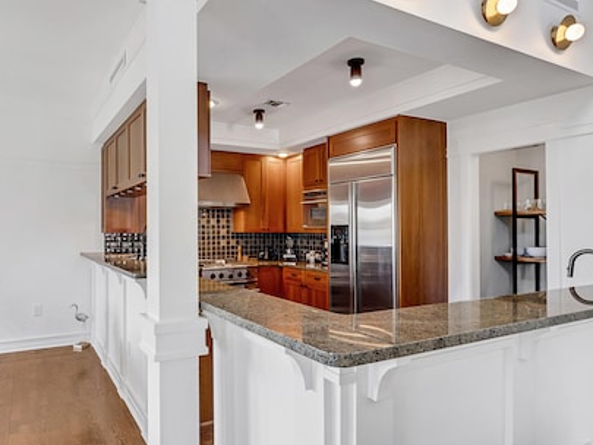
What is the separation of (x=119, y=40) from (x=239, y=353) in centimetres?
240

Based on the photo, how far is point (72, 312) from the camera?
443 cm

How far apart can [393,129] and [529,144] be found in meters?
1.00

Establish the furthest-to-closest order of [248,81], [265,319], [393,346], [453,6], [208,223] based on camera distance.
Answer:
[208,223], [248,81], [453,6], [265,319], [393,346]

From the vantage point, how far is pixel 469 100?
3.43 m

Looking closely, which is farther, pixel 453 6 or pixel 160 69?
pixel 453 6

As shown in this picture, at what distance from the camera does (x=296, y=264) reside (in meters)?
5.32

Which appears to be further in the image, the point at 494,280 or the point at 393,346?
the point at 494,280

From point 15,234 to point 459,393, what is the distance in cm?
426

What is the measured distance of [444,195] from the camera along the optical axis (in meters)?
4.12

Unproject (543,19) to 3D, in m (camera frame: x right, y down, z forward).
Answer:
(1.38, -1.15, 2.58)

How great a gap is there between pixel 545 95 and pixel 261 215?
129 inches

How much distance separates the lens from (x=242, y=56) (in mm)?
2355

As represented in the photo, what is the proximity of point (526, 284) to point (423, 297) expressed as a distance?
1540 millimetres

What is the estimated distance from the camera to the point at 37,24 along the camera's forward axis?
103 inches

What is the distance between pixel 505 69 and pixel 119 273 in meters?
2.81

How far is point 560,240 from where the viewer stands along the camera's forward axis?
3.40 metres

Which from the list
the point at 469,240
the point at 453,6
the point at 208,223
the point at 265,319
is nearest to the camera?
the point at 265,319

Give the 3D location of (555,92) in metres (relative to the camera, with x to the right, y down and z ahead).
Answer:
(1.81, -0.94, 3.30)

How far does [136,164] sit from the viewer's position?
2984 millimetres

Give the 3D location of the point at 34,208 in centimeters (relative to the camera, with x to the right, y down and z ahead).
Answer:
(-274, -14, 416)

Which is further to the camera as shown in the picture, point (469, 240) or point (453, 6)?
point (469, 240)

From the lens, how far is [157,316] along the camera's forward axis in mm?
1386
